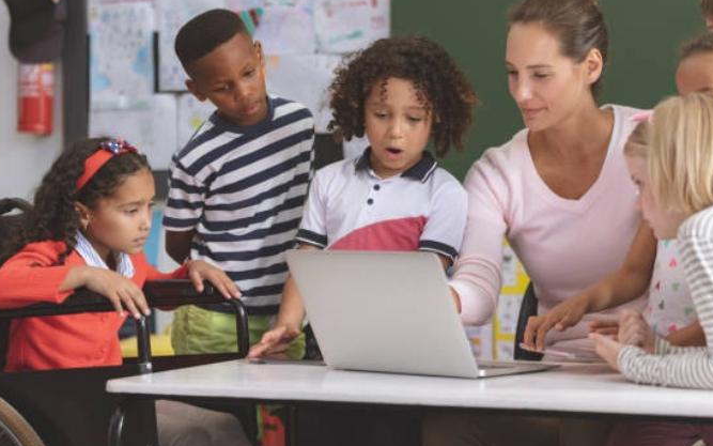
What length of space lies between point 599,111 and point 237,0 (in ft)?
6.06

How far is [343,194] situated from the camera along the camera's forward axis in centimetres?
240

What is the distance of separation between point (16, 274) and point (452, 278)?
0.77m

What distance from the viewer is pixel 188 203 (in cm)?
266

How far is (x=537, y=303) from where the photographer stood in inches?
96.1

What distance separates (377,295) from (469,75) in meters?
1.93

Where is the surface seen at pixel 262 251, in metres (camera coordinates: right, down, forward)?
(-0.19, 0.06, 2.60)

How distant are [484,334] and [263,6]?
1.22 meters

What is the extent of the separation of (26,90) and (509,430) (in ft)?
8.58

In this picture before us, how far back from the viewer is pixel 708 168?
5.51 feet

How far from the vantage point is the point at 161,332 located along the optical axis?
415cm

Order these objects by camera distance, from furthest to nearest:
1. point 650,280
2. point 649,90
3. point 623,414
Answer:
point 649,90, point 650,280, point 623,414

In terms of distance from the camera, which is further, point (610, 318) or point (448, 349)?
point (610, 318)

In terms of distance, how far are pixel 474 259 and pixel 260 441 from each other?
0.78 m

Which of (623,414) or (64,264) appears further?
(64,264)

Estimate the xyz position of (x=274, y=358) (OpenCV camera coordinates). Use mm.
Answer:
(-139, 229, 2117)

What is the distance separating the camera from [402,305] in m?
1.76

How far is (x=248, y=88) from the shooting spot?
101 inches

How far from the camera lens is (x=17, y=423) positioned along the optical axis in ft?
6.50

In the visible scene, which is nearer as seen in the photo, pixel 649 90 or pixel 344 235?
pixel 344 235

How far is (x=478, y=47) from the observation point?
361 cm

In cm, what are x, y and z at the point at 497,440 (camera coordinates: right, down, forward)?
(22, 35, 200)

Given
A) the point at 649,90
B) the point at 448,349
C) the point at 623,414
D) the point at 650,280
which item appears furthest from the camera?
the point at 649,90
